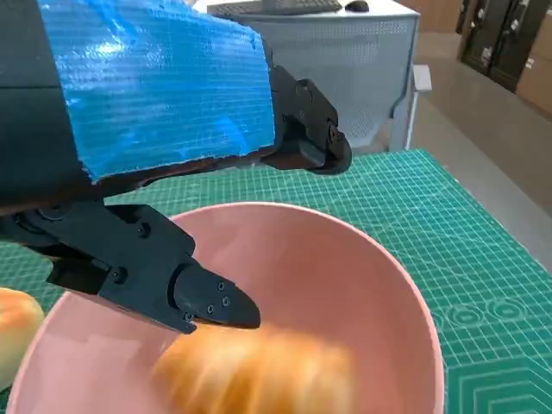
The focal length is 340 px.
From where the picture was taken, the surface at (488, 21) is about 101 inches away.
The surface at (373, 72) is at a depth of 34 inches.
The distance of the surface at (446, 152) from the surface at (327, 15) is about 49 inches.
Along the camera's viewing axis, the surface at (475, 335) is 10 inches out.
The camera sees the surface at (230, 65) at a depth of 3 inches.
Comparing the surface at (327, 15) and the surface at (373, 398), the smaller distance from the camera belongs to the surface at (373, 398).
In this image, the depth of the surface at (446, 152) is roughly 71 inches.
